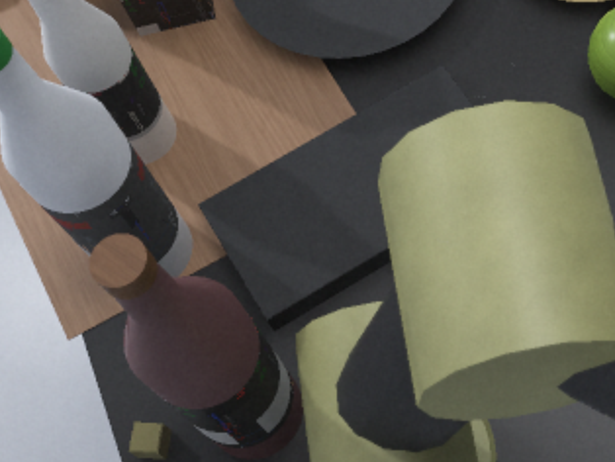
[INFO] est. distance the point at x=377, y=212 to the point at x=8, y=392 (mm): 983
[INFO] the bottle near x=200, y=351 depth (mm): 609
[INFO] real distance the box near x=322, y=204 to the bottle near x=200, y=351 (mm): 259
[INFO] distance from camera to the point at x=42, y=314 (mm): 1675
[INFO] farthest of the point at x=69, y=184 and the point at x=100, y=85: point at x=100, y=85
